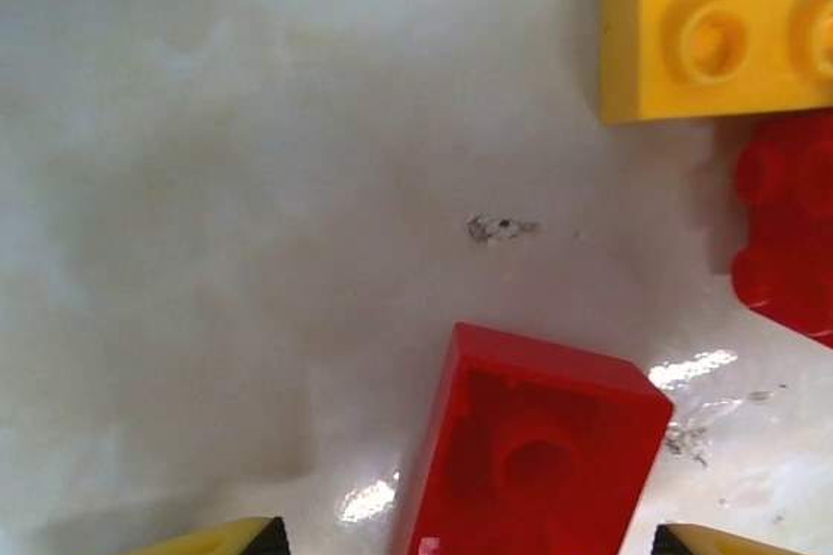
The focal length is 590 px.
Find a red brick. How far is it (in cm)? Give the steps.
Pixel: (515, 548)
Edge pixels: (420, 505), (618, 552)
Size in the image = √((618 − 420)² + (552 − 505)²) = 204 px
Physical size ≈ 3.2 cm
Depth = focal length × physical size / size in the image = 590 × 3.2 / 204 = 9.3 cm
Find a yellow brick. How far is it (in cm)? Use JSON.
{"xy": [774, 42], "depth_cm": 7.2}
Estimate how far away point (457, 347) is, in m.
0.084
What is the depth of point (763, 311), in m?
0.093
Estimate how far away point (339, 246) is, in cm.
9.6
